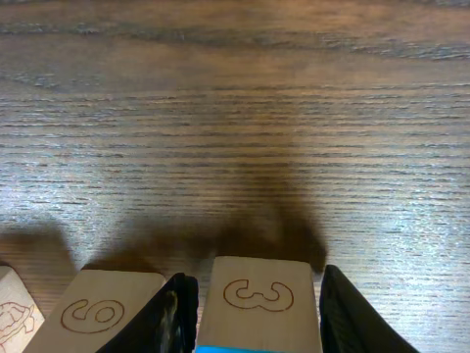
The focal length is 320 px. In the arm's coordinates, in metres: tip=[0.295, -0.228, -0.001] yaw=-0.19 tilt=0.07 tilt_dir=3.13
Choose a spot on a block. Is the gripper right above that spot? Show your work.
Block: at (258, 318)
Going straight down, the gripper lands at: (246, 271)
Error right in the picture ≈ 0.004 m
Error up in the picture ≈ 0.006 m (measured in the arm's xy plane; from this camera angle, the point appears below the landing spot)
Picture right, in the arm's axes = (cos(yaw), sin(yaw)) = (cos(-0.19), sin(-0.19)) = (0.982, -0.189)
Picture up, in the arm's axes = (-sin(yaw), cos(yaw)) = (0.189, 0.982)
Move = error right · picture right + error up · picture up = 0.004 · (0.982, -0.189) + 0.006 · (0.189, 0.982) = (0.005, 0.005) m
Target = tip + move = (0.295, -0.228) + (0.005, 0.005) = (0.300, -0.223) m
Length of the move = √(0.005² + 0.005²) = 0.007 m
Lined up (within 0.02 m)? 0.007 < 0.02, so yes
